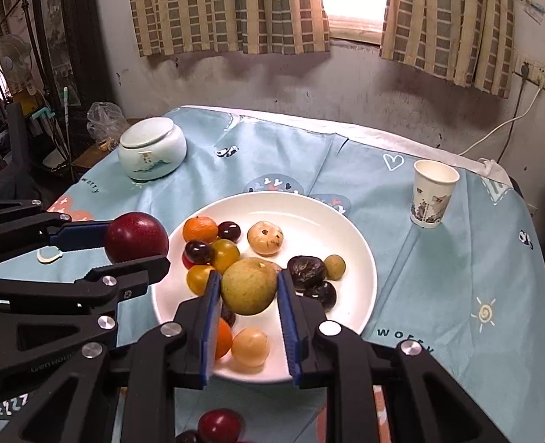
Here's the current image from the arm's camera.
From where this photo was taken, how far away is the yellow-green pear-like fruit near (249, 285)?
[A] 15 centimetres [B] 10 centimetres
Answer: B
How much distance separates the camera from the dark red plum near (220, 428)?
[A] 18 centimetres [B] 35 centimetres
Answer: A
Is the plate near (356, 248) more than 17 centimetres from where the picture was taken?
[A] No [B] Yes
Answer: B
